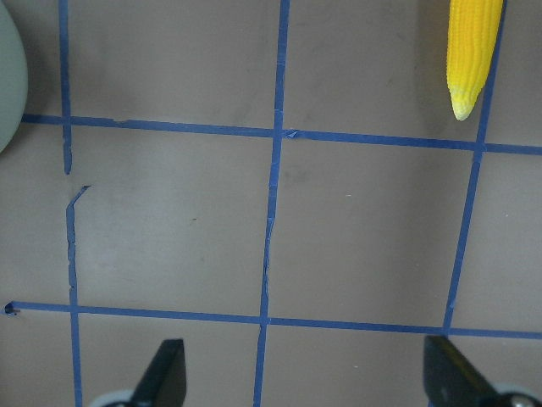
> Determine the left-right offset of the corn at (x=472, y=52) from the fingertips.
[A] left: 184 millimetres
[B] right: 184 millimetres
[B] right: 184 millimetres
> Find the distance between the corn at (x=472, y=52) and the camera.
[A] 391 millimetres
[B] 224 millimetres
[A] 391 millimetres
> What's the image-vertical offset of the corn at (x=472, y=52) from the gripper's line in the wrist camera?
[A] up: 185 millimetres
[B] down: 185 millimetres
[A] up: 185 millimetres
